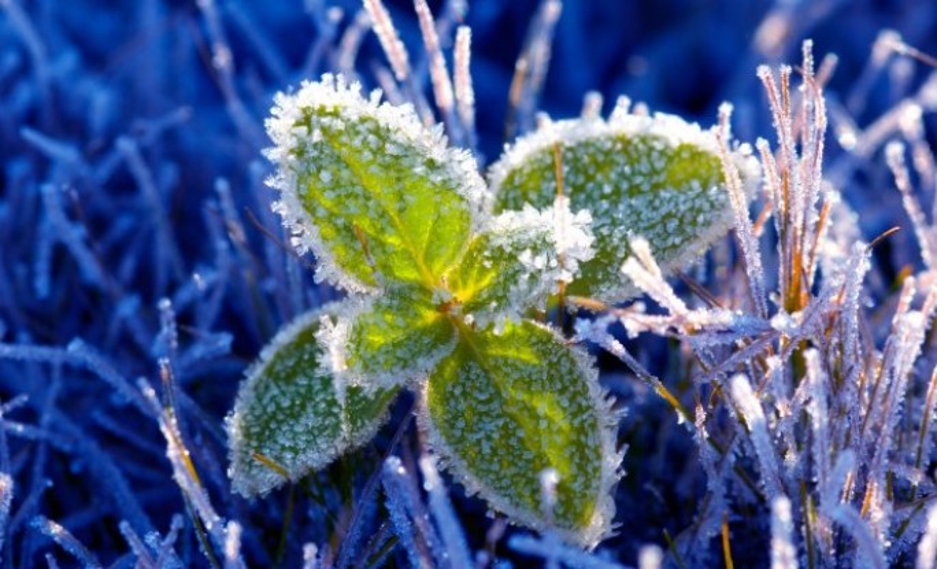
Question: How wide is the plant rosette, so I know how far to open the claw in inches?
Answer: 1.9 in

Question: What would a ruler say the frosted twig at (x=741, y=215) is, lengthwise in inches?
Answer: 0.8 in

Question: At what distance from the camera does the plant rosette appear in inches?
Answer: 5.9 in

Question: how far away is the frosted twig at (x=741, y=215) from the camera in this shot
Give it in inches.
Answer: 5.9 in

